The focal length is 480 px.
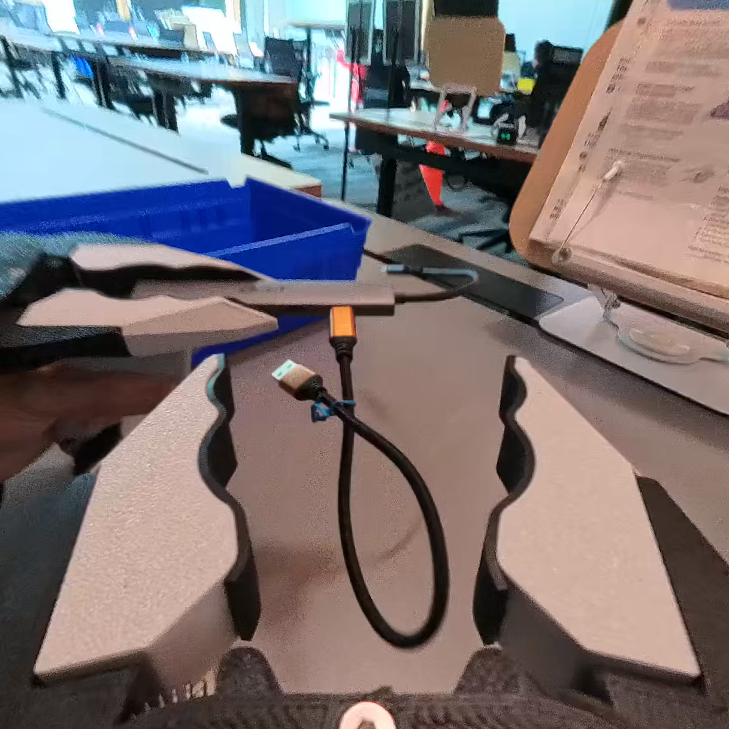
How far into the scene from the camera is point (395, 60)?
108.45 inches

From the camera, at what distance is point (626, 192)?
446 millimetres

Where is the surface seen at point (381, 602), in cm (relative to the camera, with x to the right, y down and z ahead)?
(1.0, 13.0, 25.3)

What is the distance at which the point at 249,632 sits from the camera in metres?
0.075

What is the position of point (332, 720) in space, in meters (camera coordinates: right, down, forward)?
(-0.003, 0.038, 0.048)

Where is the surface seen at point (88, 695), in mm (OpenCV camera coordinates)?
(-32, 39, 54)

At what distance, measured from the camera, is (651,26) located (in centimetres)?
45.3

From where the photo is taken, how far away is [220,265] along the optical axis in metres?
0.237

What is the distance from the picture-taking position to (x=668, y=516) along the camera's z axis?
0.256 ft

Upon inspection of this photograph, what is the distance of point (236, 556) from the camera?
0.071 m

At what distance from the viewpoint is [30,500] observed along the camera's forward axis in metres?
0.289

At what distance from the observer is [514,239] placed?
0.503 meters
